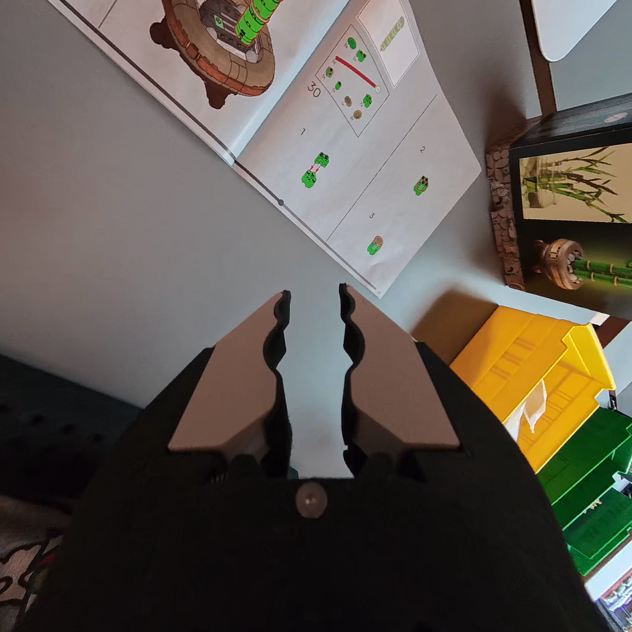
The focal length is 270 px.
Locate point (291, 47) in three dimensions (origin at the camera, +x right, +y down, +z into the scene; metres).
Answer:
(-0.017, -0.182, 0.180)

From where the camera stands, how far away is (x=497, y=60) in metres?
0.247

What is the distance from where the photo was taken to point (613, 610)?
2.490 metres

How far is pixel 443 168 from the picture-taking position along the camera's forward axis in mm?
270

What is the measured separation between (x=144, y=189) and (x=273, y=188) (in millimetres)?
93

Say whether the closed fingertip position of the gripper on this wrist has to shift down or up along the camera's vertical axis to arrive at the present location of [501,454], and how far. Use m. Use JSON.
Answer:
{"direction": "down", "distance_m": 0.045}

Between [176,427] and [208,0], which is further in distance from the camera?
[208,0]

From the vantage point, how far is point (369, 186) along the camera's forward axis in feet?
0.816

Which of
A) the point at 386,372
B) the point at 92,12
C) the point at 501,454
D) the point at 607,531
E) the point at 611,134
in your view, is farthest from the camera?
the point at 607,531

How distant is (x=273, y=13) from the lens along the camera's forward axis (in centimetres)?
17.0

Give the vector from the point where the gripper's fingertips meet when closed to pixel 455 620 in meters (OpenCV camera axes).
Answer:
(0.021, 0.056, -0.116)

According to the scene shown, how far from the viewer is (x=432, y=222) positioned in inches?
11.39

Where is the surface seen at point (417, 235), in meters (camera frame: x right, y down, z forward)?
(0.111, -0.088, 0.289)

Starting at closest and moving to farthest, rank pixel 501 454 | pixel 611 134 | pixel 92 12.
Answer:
1. pixel 501 454
2. pixel 92 12
3. pixel 611 134

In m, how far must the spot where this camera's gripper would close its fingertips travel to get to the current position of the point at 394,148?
0.182

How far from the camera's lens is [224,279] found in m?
0.234

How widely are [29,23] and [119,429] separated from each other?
271 mm

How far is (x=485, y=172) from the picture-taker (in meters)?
0.290

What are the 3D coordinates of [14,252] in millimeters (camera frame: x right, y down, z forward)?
(-200, -42, 176)

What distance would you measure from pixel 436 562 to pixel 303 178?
0.786ft

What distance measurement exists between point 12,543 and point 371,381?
0.985 ft

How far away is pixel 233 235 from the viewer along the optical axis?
8.75 inches

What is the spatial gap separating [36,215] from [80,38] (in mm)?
107

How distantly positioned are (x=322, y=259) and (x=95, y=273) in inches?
7.18

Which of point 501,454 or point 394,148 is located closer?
point 501,454

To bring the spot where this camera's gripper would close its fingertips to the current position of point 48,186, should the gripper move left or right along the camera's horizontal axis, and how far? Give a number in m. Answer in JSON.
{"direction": "left", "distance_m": 0.170}

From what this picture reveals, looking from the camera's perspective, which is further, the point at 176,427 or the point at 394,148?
the point at 394,148
